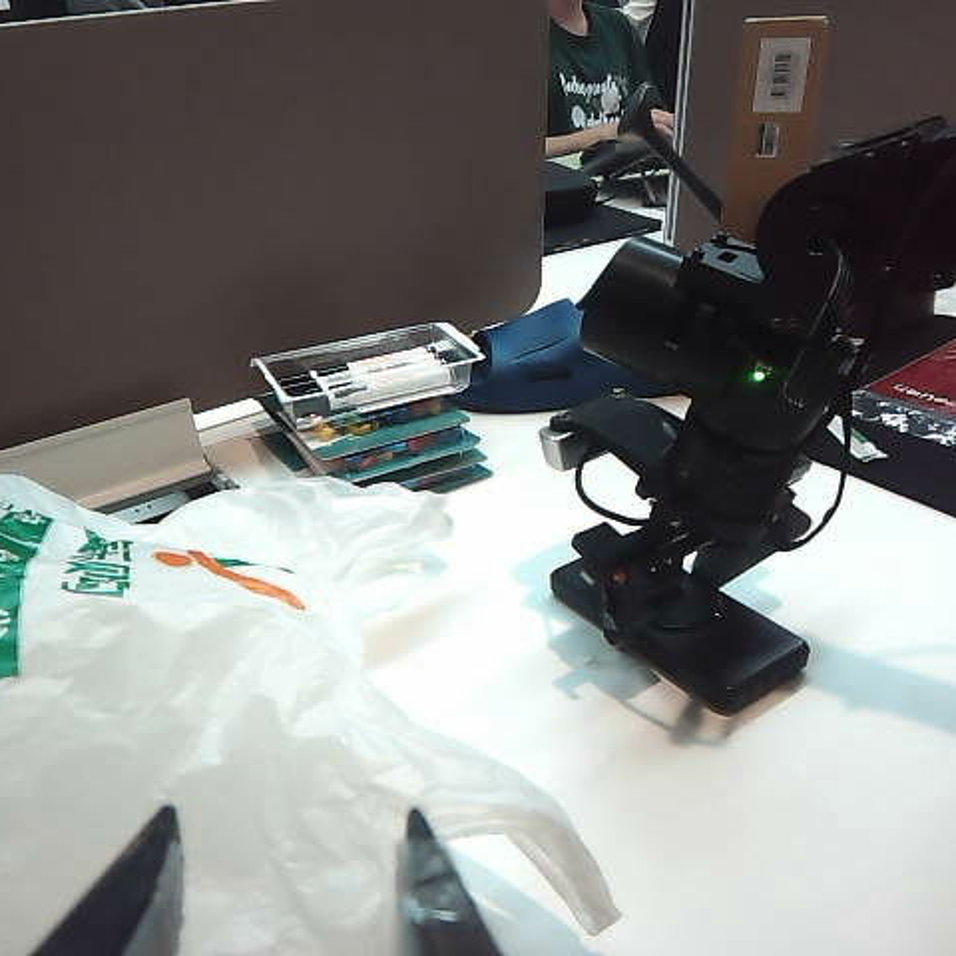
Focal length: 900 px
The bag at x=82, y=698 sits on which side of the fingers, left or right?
I'm going with left.
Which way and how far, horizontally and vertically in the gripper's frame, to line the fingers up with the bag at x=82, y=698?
Go 101 millimeters to the left and 153 millimeters down.
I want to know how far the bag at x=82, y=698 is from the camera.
334 millimeters or so.
